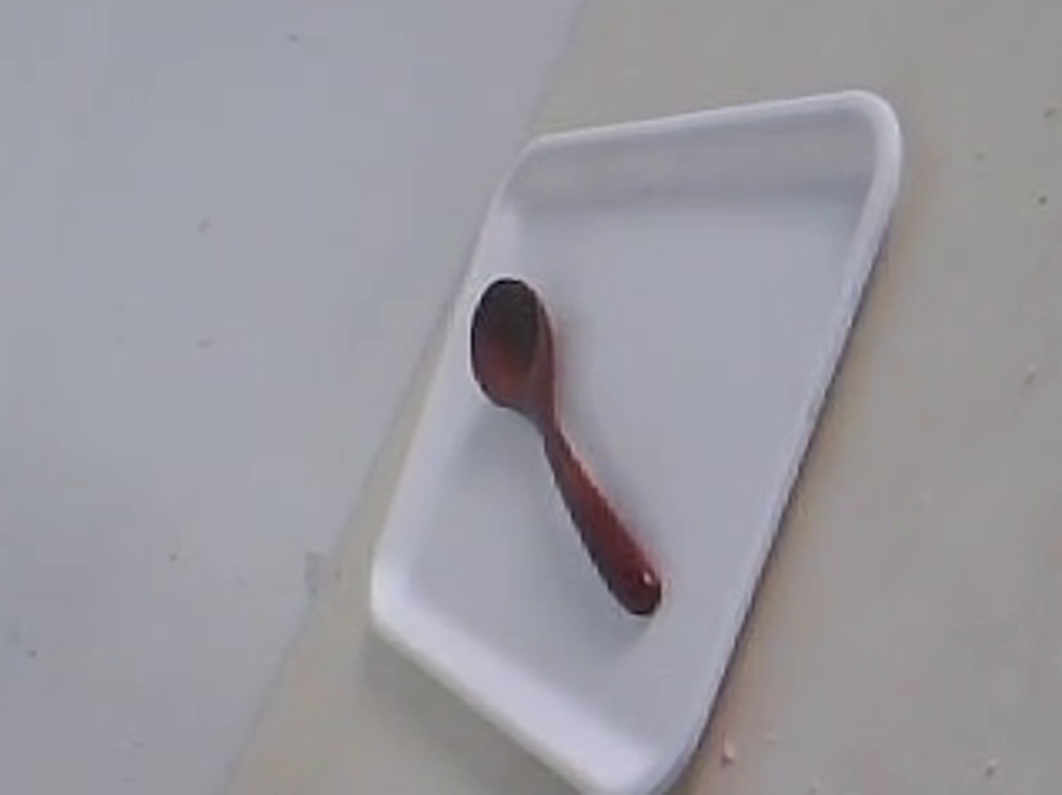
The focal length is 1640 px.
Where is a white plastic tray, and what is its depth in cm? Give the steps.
Pixel: (699, 248)
Endpoints: (504, 727), (725, 111)
Size in the image = sqrt((725 - 504)^2 + (727 - 111)^2) = 654 px
Real size: about 19.8 cm
Depth = focal length * real size / size in the image = 1640 * 19.8 / 654 = 49.7 cm
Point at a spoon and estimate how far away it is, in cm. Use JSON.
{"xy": [512, 329], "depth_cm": 59.1}
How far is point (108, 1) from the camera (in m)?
0.597
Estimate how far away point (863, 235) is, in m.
0.410
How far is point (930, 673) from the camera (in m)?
0.354
